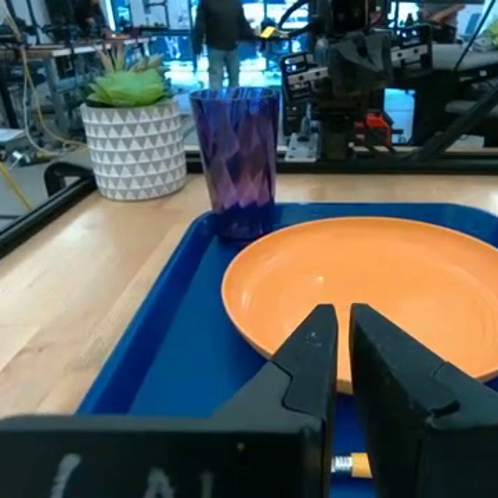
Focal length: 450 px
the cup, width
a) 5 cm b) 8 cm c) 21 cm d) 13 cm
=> b) 8 cm
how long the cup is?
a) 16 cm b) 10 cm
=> a) 16 cm
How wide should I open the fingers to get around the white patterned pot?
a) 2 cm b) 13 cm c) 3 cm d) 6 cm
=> b) 13 cm
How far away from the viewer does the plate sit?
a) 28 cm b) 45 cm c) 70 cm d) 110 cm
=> b) 45 cm
